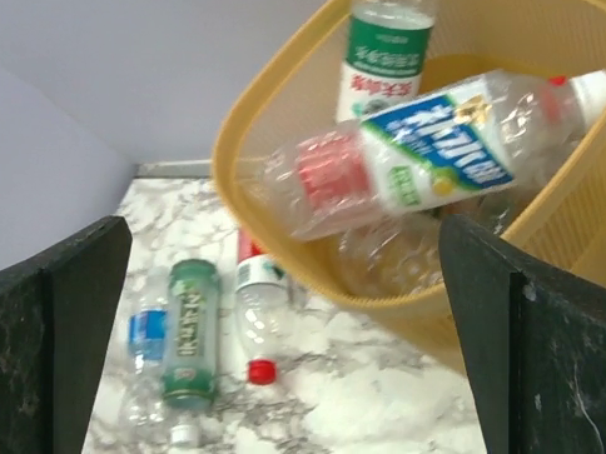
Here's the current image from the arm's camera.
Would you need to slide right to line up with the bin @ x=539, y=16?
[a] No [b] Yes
[b] Yes
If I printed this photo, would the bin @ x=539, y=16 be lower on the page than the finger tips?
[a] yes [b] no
[b] no
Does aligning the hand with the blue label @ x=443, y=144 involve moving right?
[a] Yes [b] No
[a] Yes
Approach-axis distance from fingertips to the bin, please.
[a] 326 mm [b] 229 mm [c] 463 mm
[b] 229 mm
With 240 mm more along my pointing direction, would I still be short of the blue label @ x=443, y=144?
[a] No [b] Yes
[a] No
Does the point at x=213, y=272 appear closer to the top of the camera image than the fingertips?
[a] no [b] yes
[a] no
